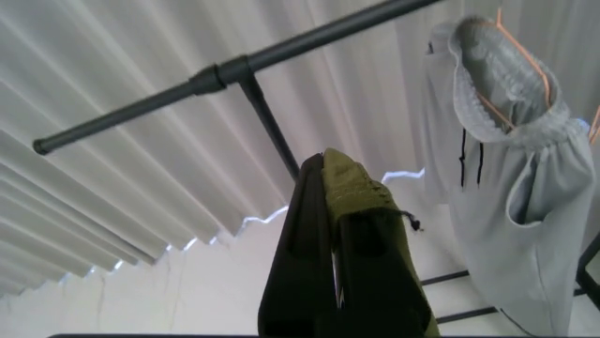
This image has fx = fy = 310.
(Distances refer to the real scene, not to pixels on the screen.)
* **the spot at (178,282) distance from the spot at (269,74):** 1.2 metres
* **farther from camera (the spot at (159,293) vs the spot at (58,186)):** the spot at (159,293)
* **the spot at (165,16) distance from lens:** 0.9 metres
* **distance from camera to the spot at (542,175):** 0.4 metres
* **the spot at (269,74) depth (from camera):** 1.1 metres
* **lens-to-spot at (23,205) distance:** 1.3 metres
